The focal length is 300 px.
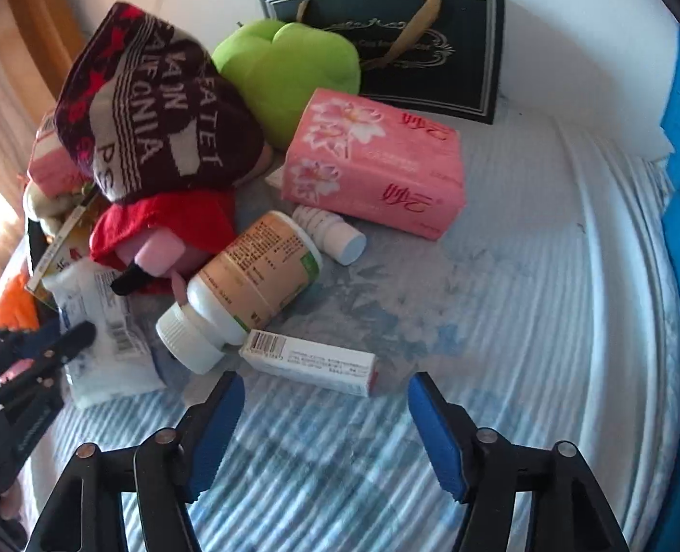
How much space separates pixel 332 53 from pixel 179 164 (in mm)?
149

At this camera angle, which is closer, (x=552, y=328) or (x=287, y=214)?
(x=552, y=328)

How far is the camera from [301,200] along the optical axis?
19.4cm

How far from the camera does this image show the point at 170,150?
0.498 ft

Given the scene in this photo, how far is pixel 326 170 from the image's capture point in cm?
17.0

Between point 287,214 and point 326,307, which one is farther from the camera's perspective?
point 287,214

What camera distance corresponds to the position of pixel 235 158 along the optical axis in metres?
0.193

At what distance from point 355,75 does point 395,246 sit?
0.157m

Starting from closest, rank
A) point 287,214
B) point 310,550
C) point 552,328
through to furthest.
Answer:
point 310,550 < point 552,328 < point 287,214

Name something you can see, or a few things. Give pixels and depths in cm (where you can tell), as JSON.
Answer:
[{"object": "bottle", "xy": [246, 282], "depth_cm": 15.4}, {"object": "blue-and-white striped cover", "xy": [500, 354], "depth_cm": 15.7}, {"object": "white packet", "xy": [106, 349]}, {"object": "small white box", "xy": [313, 361], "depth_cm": 14.4}, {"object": "pink tissue pack", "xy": [375, 171], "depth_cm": 16.8}]

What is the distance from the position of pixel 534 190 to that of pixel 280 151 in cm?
25.4

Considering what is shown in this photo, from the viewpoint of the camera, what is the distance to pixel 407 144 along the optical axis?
178 millimetres

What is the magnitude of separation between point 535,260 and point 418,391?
158 mm

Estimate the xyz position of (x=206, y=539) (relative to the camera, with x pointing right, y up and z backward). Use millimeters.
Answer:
(-79, -157, -111)

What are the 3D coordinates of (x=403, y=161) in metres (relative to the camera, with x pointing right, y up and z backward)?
(0.039, 0.071, -0.171)

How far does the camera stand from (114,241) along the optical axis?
5.92 inches

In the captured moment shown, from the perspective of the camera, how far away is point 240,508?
0.407ft

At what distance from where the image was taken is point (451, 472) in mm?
64
